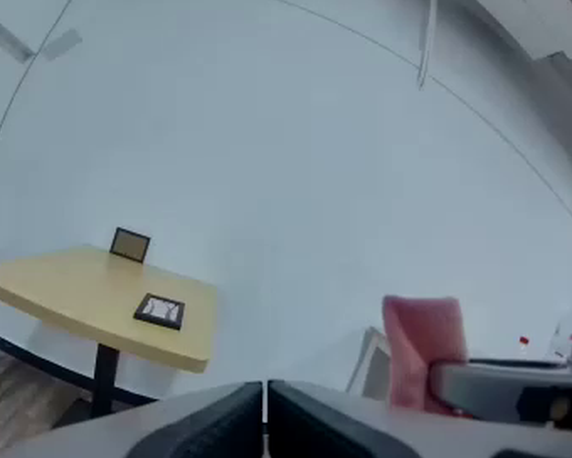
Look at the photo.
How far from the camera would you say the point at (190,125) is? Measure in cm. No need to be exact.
In camera coordinates, the point at (190,125) has a depth of 99 cm.
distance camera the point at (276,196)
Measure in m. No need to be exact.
The camera sees the point at (276,196) at a depth of 1.08 m.
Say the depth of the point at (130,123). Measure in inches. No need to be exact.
Relative to the camera, the point at (130,123) sits at a depth of 37 in.
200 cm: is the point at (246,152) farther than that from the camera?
no
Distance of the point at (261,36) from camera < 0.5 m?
no
